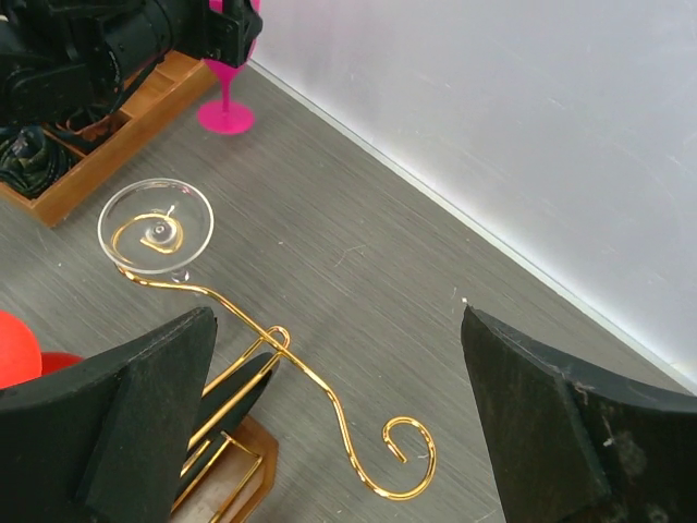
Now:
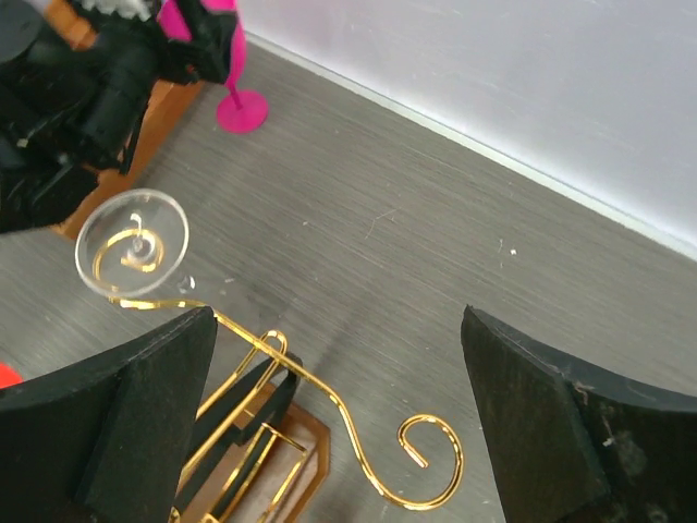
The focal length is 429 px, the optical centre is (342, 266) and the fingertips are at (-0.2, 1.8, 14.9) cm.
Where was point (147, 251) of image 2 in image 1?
[167, 235]
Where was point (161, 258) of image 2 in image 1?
[180, 245]
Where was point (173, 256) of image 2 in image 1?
[194, 245]
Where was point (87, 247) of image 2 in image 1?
[108, 221]
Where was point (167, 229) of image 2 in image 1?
[190, 219]
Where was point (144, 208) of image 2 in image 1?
[169, 196]
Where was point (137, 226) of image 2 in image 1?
[160, 211]
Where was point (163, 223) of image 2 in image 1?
[187, 213]
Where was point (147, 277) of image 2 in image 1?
[164, 258]
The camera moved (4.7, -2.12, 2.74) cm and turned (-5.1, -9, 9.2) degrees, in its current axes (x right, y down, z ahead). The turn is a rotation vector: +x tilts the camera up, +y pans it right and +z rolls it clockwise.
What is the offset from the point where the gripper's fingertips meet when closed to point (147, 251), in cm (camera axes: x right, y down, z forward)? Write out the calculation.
Same point in image 1: (167, 235)
Lens distortion: small
Without the rotation = (167, 235) rotated by (5.1, 9, -9.2) degrees = (235, 221)
Parallax in x = 235 - 147 = 88 px
Pixels from centre = 235 - 342 = -107 px
Depth = (focal length * move right - pixels from centre * move ahead) / parallax = (429 * 4.7 - (-107) * 2.74) / 88 = (2016.3 - (-293.18)) / 88 = 2309.48 / 88 = 26.2 cm
Right of the camera = (x - centre x) * depth / focal length = (147 - 342) * 26.2 / 429 = -11.9 cm
Down from the camera = (y - centre y) * depth / focal length = (251 - 266) * 26.2 / 429 = -0.9 cm
Offset = (right, down, depth) - fingertips = (-11.9, -0.9, 26.2) - (-0.2, 1.8, 14.9) = (-11.7, -2.7, 11.3) cm
Between the fingers? no
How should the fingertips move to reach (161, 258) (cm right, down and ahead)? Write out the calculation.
Same point in image 1: (180, 245)
Lens distortion: small
Without the rotation = (180, 245) rotated by (5.1, 9, -9.2) degrees = (248, 228)
Parallax in x = 248 - 161 = 87 px
Pixels from centre = 248 - 342 = -94 px
Depth = (focal length * move right - pixels from centre * move ahead) / parallax = (429 * 4.7 - (-94) * 2.74) / 87 = (2016.3 - (-257.56)) / 87 = 2273.86 / 87 = 26.1 cm
Right of the camera = (x - centre x) * depth / focal length = (161 - 342) * 26.1 / 429 = -11.0 cm
Down from the camera = (y - centre y) * depth / focal length = (258 - 266) * 26.1 / 429 = -0.5 cm
Offset = (right, down, depth) - fingertips = (-11.0, -0.5, 26.1) - (-0.2, 1.8, 14.9) = (-10.8, -2.3, 11.2) cm
Between the fingers? no
